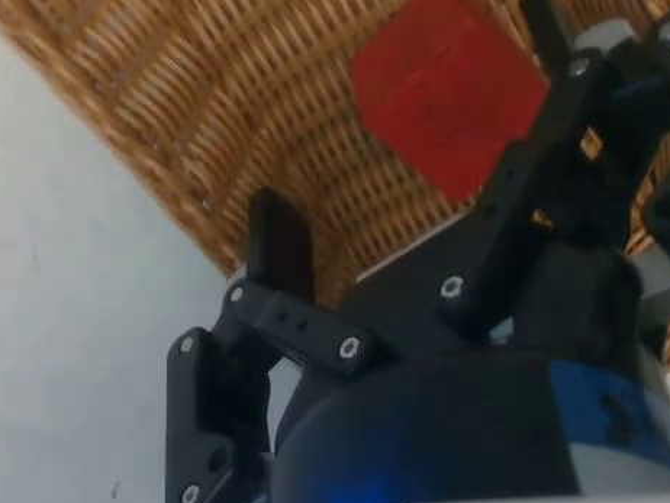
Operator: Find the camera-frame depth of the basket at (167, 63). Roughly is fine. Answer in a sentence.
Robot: Relative to the camera, the basket at (167, 63) sits at a depth of 33 cm.
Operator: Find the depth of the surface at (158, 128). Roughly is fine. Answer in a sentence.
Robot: Relative to the camera, the surface at (158, 128) sits at a depth of 32 cm.
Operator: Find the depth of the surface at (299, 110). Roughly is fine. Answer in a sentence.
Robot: Relative to the camera, the surface at (299, 110) sits at a depth of 36 cm.
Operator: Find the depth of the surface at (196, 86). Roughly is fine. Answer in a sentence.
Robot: Relative to the camera, the surface at (196, 86) sits at a depth of 34 cm.
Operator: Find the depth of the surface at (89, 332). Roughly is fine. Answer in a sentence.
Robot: Relative to the camera, the surface at (89, 332) sits at a depth of 44 cm.
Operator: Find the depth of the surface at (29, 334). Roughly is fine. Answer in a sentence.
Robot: Relative to the camera, the surface at (29, 334) sits at a depth of 44 cm.
